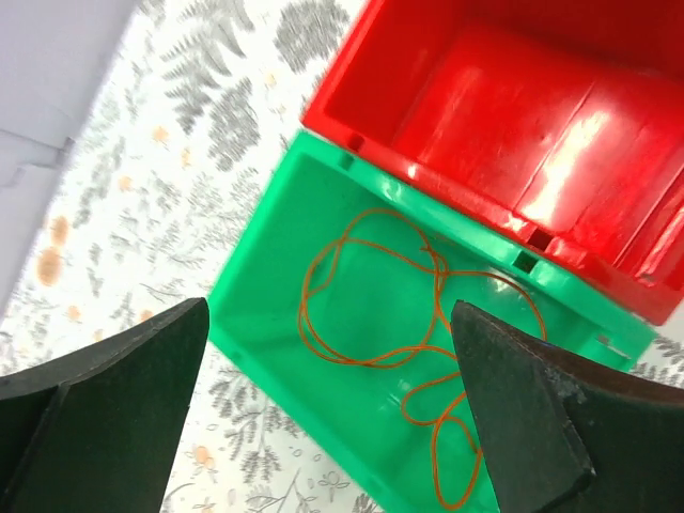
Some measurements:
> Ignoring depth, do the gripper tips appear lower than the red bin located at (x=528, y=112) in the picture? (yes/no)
yes
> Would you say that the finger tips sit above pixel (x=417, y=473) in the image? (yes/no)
yes
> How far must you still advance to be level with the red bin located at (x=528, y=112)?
13 centimetres
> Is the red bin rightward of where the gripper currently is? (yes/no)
yes
